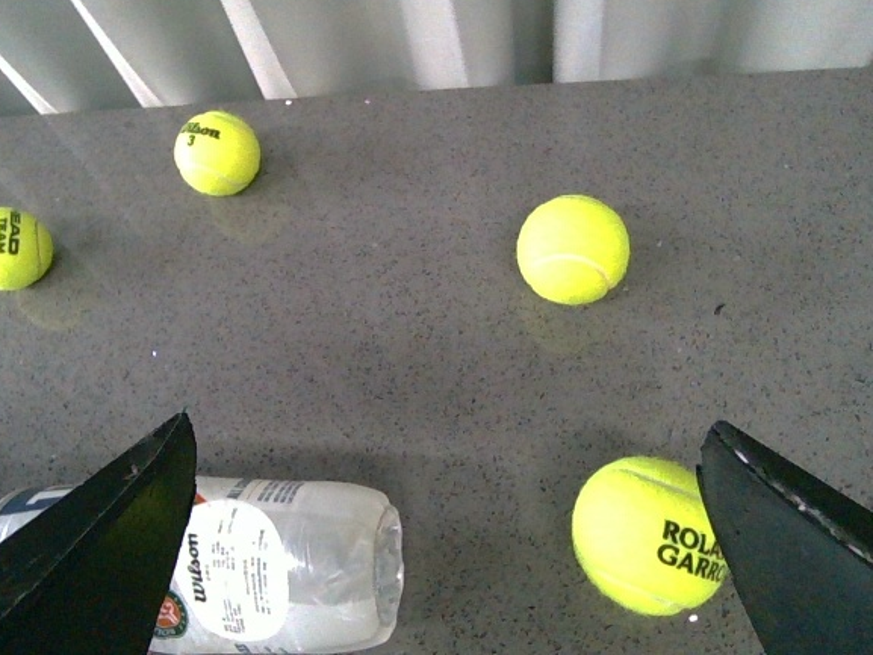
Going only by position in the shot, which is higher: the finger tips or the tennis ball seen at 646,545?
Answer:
The finger tips
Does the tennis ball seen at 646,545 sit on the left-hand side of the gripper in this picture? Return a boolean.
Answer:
False
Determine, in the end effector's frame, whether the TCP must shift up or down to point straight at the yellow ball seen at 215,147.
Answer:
down
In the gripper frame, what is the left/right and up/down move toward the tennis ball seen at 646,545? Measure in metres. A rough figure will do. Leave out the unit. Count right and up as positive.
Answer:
(0.10, -0.14)
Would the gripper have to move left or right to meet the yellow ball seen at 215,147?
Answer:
left
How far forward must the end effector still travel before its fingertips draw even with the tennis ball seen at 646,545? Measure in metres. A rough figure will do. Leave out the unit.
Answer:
0.09
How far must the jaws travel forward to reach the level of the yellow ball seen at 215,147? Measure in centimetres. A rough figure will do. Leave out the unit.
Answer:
39
